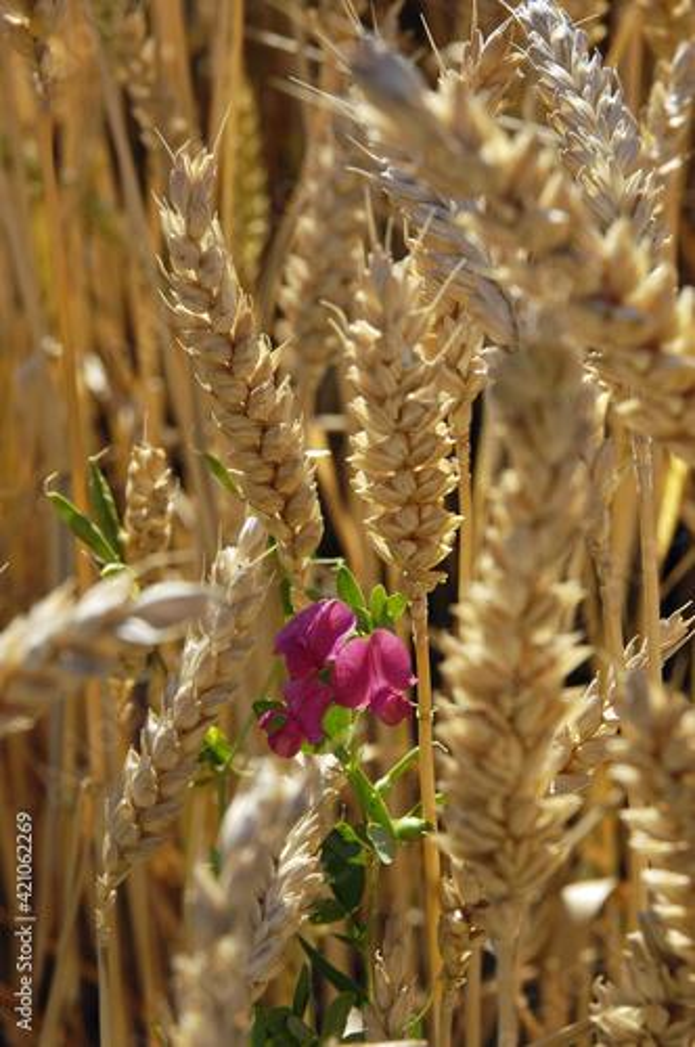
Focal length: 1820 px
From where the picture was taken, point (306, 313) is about 52 cm away.
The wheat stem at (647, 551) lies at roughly 34 cm from the camera.
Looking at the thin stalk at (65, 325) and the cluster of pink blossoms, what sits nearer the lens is the cluster of pink blossoms.
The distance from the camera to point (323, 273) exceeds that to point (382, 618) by 18 cm.
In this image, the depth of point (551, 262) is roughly 25 cm.
